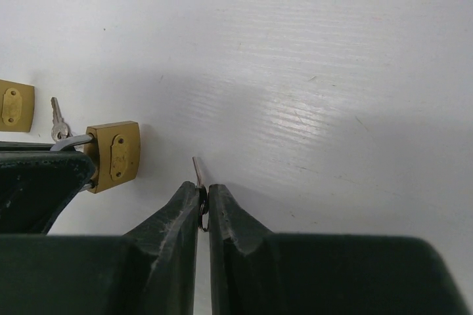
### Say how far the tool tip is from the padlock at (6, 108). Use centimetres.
15.9 centimetres

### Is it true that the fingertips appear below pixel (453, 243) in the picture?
no

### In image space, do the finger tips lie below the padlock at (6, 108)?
yes

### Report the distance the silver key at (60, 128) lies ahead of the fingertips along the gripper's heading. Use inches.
2.5 inches

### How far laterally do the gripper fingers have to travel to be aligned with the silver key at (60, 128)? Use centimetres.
10.5 centimetres to the left

